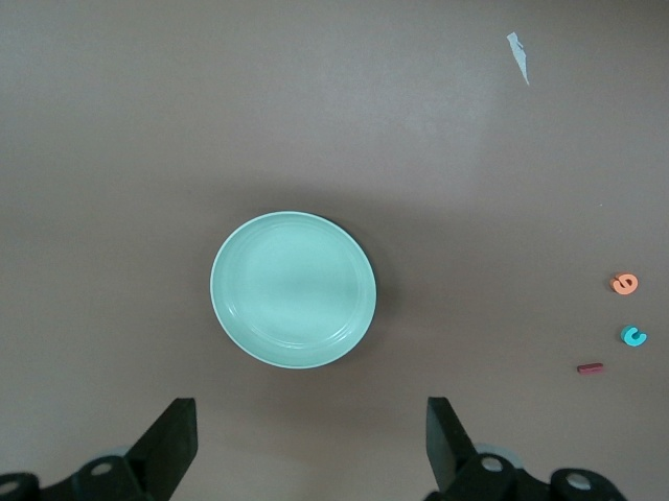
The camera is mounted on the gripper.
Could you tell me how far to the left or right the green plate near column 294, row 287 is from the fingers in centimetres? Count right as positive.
-4.3
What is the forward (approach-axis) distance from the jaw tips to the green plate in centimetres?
32.9
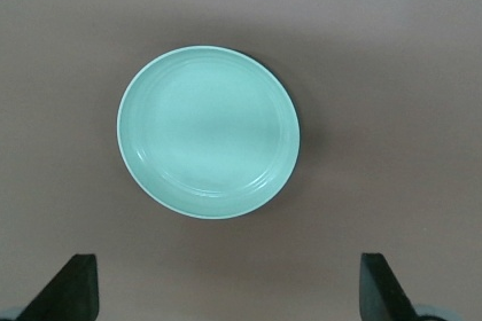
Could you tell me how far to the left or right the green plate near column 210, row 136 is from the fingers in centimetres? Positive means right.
-4.3
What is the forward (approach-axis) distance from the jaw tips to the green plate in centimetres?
32.9
